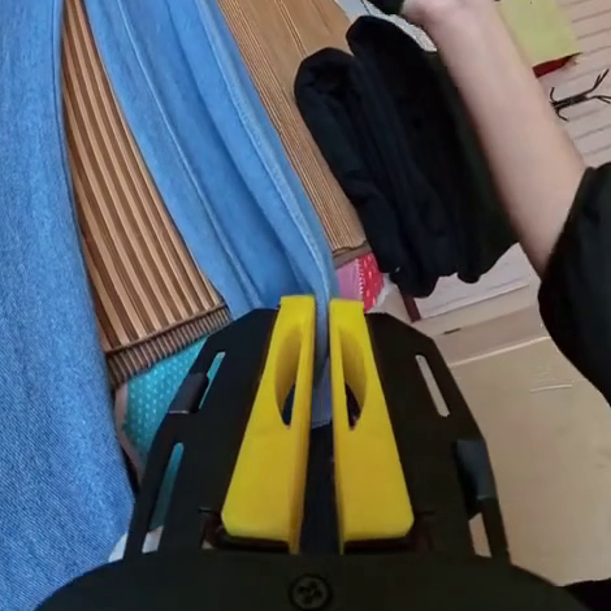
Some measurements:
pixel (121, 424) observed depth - 5 in.
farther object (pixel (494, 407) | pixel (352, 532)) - Pixel (494, 407).
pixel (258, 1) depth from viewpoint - 14 in.
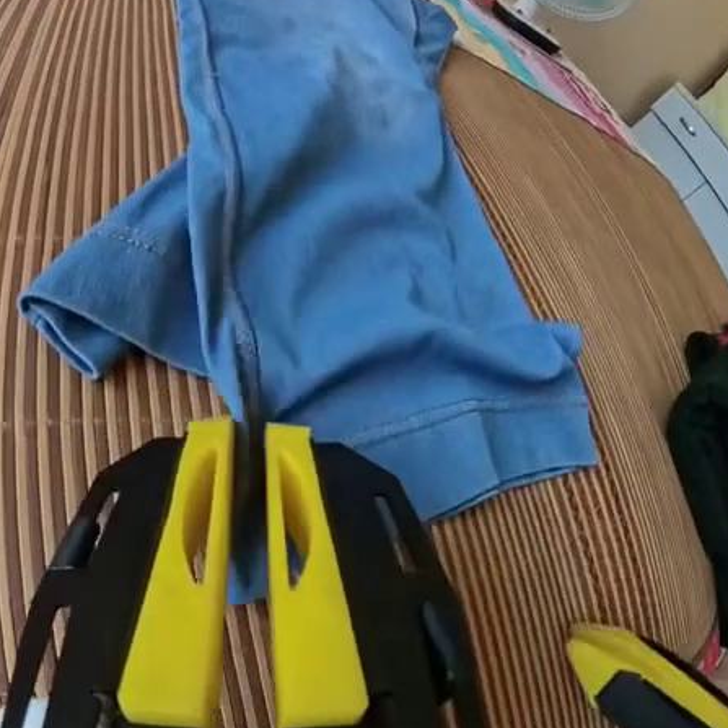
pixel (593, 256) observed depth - 17 in.
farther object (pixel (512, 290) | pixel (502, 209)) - Pixel (502, 209).
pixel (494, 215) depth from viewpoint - 14 in.
